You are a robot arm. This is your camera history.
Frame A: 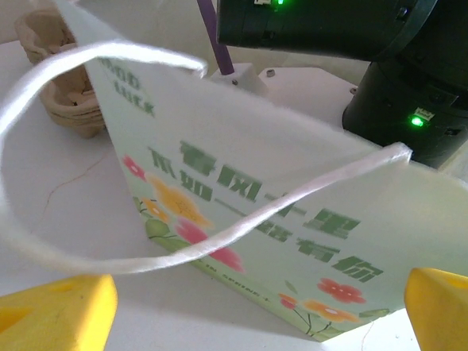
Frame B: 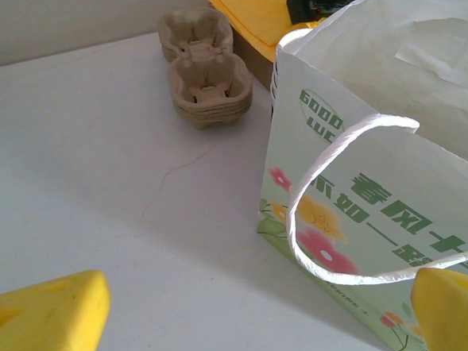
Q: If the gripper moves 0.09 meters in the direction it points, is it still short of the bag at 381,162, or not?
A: No.
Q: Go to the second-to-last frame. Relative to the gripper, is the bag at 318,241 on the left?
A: No.
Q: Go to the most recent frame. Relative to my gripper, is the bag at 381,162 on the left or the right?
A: Right, that's it.
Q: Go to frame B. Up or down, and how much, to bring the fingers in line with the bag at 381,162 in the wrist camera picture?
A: Estimate: 0.010 meters up.
